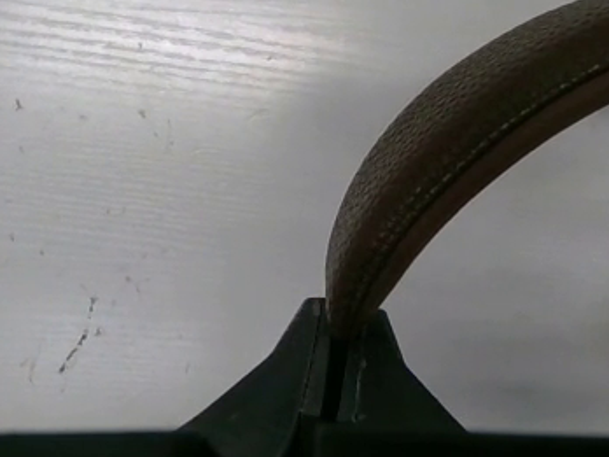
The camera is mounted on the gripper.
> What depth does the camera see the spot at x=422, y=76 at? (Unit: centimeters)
About 29.8 centimeters.
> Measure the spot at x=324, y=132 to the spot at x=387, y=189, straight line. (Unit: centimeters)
Around 19.6 centimeters.
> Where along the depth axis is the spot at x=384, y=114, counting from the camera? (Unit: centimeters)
30.1 centimeters, roughly.
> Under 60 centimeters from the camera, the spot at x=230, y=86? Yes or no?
yes
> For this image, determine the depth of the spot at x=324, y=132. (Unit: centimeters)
Approximately 30.3 centimeters.
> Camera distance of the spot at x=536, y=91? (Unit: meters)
Its depth is about 0.104 meters.
